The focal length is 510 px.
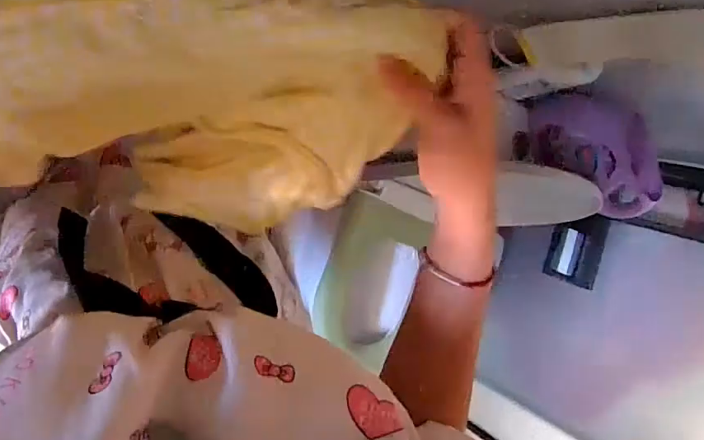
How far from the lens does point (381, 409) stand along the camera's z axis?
0.250 m

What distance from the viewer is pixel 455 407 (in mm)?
358

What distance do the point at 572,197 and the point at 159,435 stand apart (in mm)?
918

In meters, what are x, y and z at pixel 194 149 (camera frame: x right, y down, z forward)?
(-0.130, -0.060, 0.405)

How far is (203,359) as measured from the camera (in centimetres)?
26.6

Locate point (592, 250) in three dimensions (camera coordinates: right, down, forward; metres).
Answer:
(0.659, 0.073, 1.248)

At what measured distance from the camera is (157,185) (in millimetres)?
430

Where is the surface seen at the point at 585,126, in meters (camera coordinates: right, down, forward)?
(0.467, -0.177, 0.899)

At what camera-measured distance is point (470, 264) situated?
31.1 cm

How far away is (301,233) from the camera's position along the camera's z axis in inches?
48.55

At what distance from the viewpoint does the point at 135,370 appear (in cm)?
22.1

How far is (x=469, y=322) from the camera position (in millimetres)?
335

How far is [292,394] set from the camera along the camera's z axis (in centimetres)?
24.1
